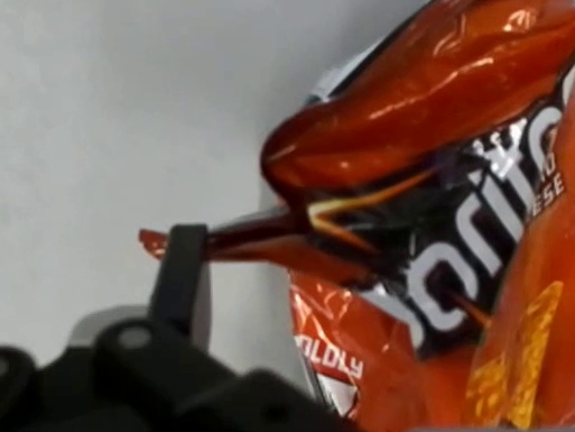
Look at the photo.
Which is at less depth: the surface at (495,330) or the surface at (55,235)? the surface at (495,330)
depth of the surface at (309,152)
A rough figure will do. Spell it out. six inches
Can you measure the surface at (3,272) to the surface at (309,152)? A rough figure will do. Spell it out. five inches
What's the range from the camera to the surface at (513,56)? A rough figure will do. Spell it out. seven inches
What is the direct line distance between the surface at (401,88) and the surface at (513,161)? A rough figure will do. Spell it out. one inch
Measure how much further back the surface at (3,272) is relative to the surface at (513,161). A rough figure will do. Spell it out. three inches
